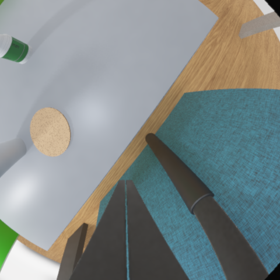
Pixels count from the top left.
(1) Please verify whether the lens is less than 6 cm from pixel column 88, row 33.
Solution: no
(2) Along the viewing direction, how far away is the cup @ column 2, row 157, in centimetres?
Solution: Depth: 11.2 cm.
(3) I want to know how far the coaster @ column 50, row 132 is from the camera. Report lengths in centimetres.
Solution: Roughly 19.2 cm from the viewpoint.
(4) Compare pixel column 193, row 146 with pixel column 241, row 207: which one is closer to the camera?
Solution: Pretty sure it's pixel column 241, row 207.
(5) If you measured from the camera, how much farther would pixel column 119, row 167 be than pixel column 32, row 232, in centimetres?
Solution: Pixel column 119, row 167 is farther by 72.5 cm.
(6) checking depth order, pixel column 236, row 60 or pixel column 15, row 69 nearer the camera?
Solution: It's pixel column 15, row 69.
